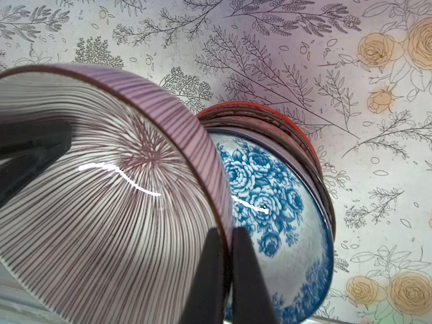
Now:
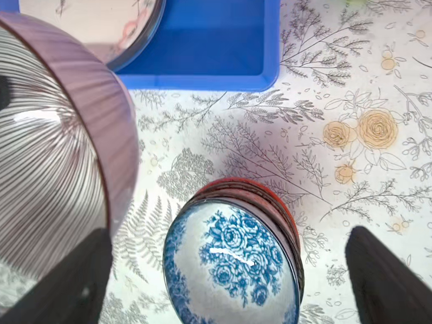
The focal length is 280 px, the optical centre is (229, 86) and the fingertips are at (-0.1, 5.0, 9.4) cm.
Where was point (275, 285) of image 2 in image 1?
[290, 234]
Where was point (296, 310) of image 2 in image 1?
[329, 266]
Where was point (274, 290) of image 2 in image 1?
[288, 240]
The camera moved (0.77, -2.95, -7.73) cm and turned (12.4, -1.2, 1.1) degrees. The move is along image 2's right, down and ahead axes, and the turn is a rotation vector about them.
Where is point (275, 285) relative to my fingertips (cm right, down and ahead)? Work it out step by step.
Match in image 1: (290, 234)
Lens distortion: small, but non-square pixels can throw off triangulation
Estimated depth ≈ 24.1 cm
Right of the camera ≈ 4.0 cm
Down from the camera ≈ 16.0 cm
From the fingertips = (right, down, depth) − fingertips = (4.0, 16.0, 24.1) − (-0.1, 5.0, 9.4) = (4.1, 11.0, 14.7) cm
Between the fingers? no
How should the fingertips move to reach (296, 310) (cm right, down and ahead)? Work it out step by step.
Match in image 1: (329, 266)
Lens distortion: small
Corrected for the turn = (329, 266) rotated by (-12.4, 1.2, -1.1) degrees = (361, 367)
Disparity in x = 361 − 296 = 65 px
Pixels from centre = 361 − 229 = 132 px
Depth = (focal length × move right − pixels from centre × move ahead) / disparity = (280 × 0.77 − 132 × (-7.73)) / 65 = (215.6 − (-1020.36)) / 65 = 1235.96 / 65 = 19.0 cm
Right of the camera ≈ 4.6 cm
Down from the camera ≈ 14.3 cm
From the fingertips = (right, down, depth) − fingertips = (4.6, 14.3, 19.0) − (-0.1, 5.0, 9.4) = (4.7, 9.3, 9.6) cm
Between the fingers? no
